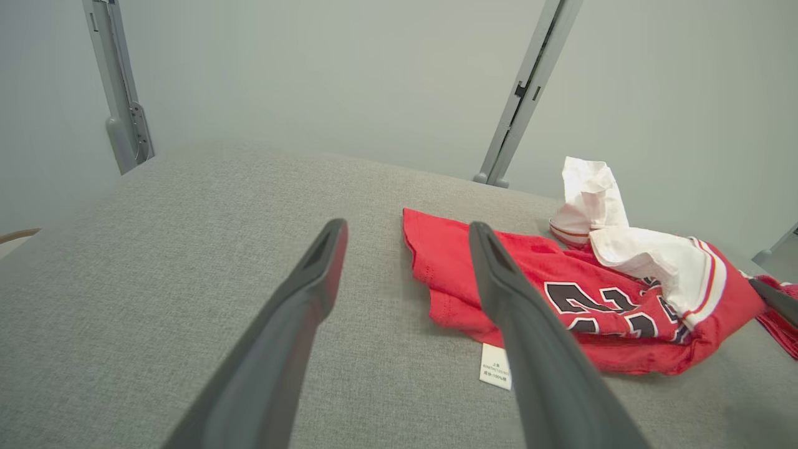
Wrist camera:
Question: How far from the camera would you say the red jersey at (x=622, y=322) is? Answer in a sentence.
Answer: I'd say 261 millimeters.

